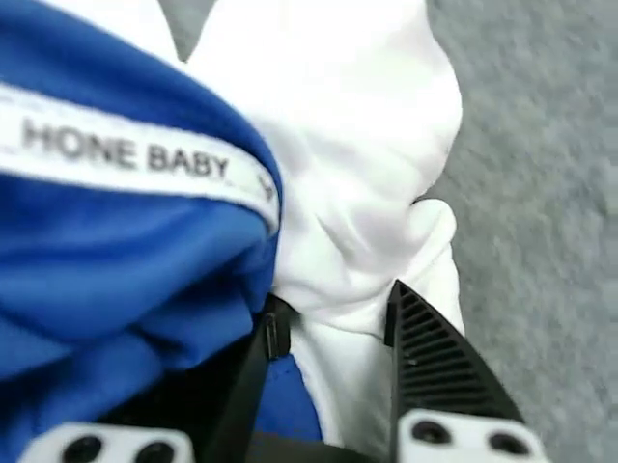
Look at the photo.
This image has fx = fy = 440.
Along the viewing direction, how far away is the point at column 148, row 419?
A. 8.1 cm B. 2.3 cm C. 4.3 cm D. 15.3 cm

A.

How far is the point at column 351, row 324 from me, looking through this camera?
A. 12.6 cm B. 39.0 cm C. 22.2 cm

A.

From this vantage point, how far off is the point at column 157, row 445?
A. 15.3 cm B. 7.3 cm

B.

Is the point at column 462, row 374 or is the point at column 280, row 313 the farther one from the camera?
A. the point at column 280, row 313 B. the point at column 462, row 374

A.

